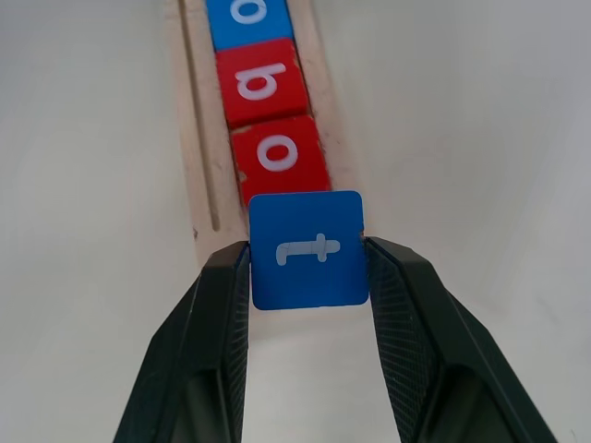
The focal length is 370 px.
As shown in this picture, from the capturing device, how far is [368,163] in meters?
0.144

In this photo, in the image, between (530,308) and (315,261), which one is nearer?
(315,261)

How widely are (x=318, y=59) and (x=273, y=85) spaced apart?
0.026m

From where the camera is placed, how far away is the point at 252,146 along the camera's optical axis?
0.130m

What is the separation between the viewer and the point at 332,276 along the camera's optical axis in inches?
3.81

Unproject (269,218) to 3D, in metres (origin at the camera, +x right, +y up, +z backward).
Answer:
(-0.006, 0.001, -0.099)

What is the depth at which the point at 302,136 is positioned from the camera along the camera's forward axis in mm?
131

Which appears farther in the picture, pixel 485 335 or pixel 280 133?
pixel 280 133

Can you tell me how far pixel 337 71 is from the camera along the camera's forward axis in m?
0.153

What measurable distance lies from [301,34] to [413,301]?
123 mm

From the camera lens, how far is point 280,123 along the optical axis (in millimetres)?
132

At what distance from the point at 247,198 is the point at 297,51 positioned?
0.067 meters

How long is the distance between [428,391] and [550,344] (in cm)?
10.3

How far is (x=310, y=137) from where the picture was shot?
5.16 inches

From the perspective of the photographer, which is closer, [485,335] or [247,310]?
[485,335]

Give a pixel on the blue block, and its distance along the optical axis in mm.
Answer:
[308, 248], 98 mm

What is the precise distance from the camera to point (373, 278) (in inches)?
3.62

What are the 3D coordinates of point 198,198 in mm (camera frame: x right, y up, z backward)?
(-34, 8, -134)
